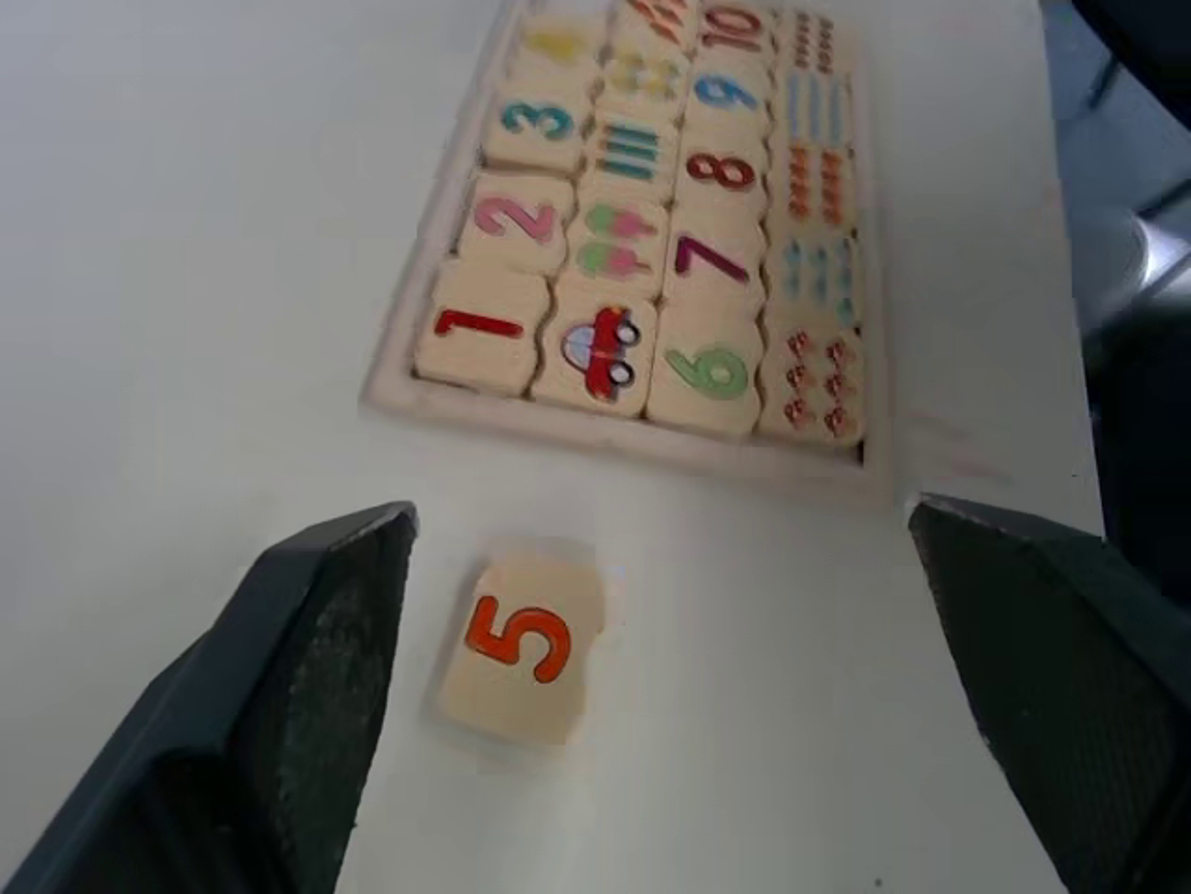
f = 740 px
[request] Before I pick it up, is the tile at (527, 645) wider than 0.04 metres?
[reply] no
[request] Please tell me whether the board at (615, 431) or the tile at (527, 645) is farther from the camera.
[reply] board
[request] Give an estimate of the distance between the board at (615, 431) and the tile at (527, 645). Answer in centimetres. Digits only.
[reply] 5.4
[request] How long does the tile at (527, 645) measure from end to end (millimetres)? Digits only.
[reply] 39
